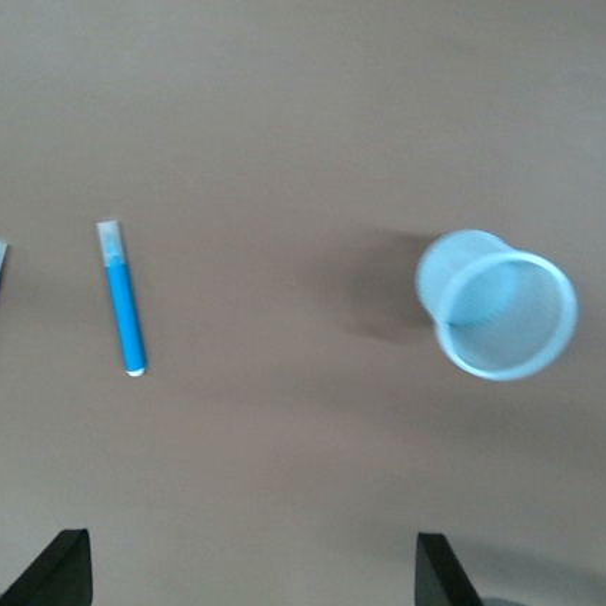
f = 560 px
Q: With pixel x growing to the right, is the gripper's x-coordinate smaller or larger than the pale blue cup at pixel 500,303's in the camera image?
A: smaller
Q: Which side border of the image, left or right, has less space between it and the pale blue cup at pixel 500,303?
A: right
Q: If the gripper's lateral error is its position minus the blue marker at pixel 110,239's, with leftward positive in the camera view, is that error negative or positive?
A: negative
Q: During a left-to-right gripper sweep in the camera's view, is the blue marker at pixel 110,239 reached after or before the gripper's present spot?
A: before
